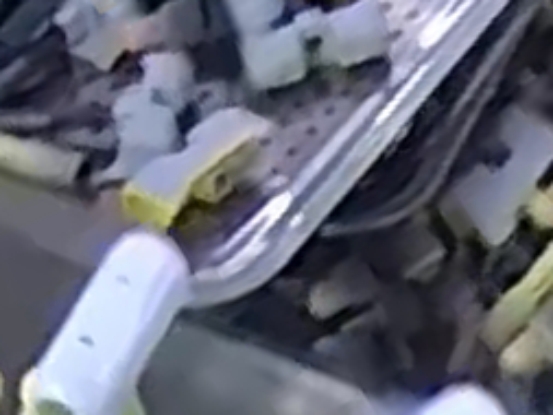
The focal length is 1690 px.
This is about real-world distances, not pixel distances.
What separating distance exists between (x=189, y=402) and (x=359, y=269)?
0.110 m

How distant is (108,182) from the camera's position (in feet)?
2.688

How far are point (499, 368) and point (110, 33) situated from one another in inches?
10.72

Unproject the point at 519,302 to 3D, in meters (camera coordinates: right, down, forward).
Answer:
(0.121, 0.047, 0.848)

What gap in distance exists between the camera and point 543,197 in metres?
0.893

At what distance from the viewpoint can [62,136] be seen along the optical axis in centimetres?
85.6

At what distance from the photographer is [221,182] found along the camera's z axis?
0.814 metres

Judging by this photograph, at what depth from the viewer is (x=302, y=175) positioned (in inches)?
33.07

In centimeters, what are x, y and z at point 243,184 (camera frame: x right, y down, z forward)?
(-1.6, -1.1, 81.9)

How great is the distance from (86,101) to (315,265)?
0.148m

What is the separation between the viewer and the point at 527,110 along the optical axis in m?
0.902

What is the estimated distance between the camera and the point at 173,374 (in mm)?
838

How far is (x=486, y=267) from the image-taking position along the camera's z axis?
0.873 meters

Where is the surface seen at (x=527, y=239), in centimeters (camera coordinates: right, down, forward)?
(12.9, 1.6, 87.4)

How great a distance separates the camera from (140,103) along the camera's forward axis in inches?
33.23
